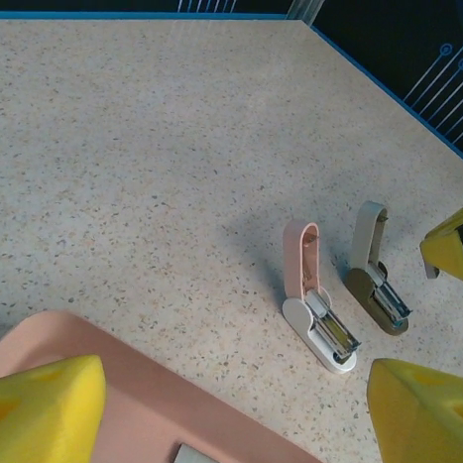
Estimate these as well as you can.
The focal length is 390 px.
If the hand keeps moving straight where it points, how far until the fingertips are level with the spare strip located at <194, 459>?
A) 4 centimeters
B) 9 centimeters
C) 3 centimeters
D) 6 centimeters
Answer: D
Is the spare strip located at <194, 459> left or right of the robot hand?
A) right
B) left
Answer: B
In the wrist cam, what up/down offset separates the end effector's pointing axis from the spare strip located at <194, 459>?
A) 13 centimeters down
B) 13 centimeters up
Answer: A
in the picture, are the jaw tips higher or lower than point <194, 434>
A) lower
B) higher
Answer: B
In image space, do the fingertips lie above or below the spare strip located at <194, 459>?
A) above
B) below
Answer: A
